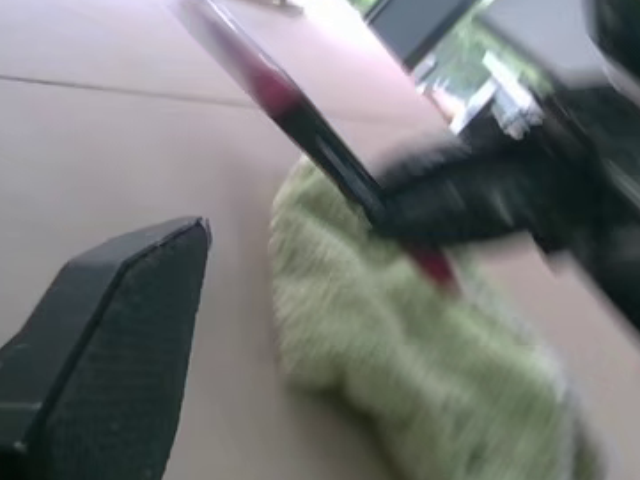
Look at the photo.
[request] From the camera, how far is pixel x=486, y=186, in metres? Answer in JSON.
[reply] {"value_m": 0.254}
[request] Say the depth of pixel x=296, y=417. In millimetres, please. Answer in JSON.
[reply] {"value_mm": 271}
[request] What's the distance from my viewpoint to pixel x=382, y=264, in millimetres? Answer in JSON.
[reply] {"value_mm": 340}
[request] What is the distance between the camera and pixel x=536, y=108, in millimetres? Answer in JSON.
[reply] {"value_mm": 255}
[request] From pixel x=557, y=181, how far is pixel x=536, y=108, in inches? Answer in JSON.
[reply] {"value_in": 1.1}
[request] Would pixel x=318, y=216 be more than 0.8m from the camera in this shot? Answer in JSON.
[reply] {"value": false}
